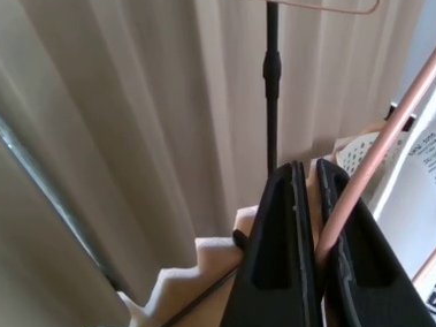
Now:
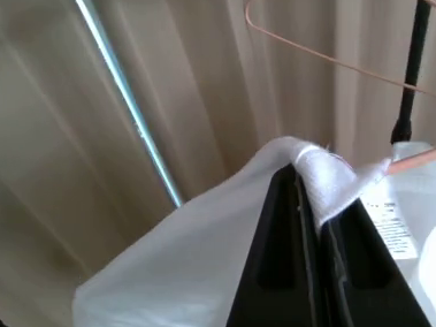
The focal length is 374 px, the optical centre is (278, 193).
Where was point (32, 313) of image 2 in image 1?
out of view
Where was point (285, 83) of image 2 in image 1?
[142, 22]
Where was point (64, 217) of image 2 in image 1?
out of view
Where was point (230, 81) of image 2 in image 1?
[75, 13]
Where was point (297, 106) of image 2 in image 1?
[159, 49]
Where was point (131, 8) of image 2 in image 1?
out of view
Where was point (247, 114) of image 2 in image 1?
[103, 55]
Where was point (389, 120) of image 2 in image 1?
[256, 64]
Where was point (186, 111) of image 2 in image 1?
[23, 51]
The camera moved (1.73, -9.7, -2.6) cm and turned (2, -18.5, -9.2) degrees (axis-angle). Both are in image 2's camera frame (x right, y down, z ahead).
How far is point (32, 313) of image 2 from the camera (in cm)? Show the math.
In image 1: out of view, so can't triangulate
Depth by eye ≈ 88.1 cm
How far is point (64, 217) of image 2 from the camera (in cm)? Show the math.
In image 1: out of view, so can't triangulate
Depth by eye ≈ 78.3 cm
